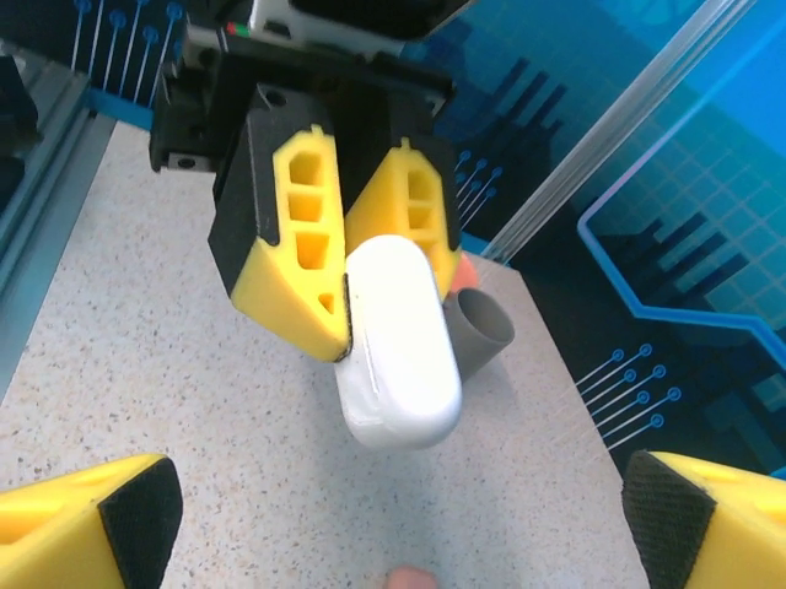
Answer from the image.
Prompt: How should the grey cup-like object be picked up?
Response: Grip it gently around its sides so it doesn't get crushed or tip over.

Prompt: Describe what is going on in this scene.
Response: A robot gripper with yellow fingers is holding a rounded white object above a pale speckled tabletop. A grey cup-like object and a reddish item sit behind it, and the backdrop is dark and blue with circuit-style lines. Parts of another yellow and black gripper show at the lower left and right edges.

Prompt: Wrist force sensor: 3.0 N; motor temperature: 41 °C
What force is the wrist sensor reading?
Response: The wrist force sensor reads 3.0 N.

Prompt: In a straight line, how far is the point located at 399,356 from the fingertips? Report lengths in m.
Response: 0.037

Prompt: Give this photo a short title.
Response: Robot Handling Objects at a Table

